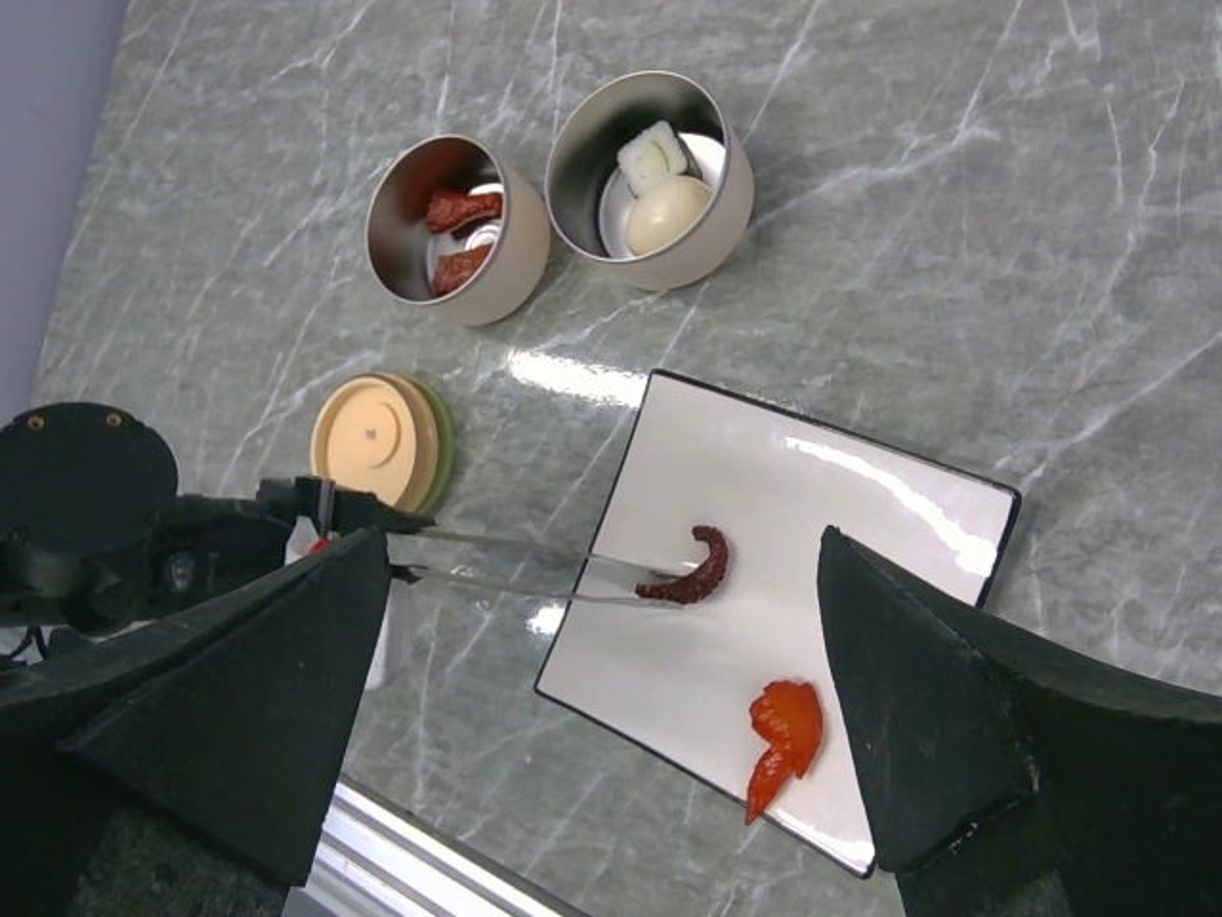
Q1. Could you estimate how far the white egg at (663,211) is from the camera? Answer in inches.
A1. Its depth is about 17.5 inches.

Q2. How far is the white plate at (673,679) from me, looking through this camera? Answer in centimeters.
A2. I'd estimate 44.0 centimeters.

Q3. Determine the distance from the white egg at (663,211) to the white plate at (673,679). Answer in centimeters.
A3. That's roughly 27.6 centimeters.

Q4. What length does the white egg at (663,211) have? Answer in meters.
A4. 0.056 meters.

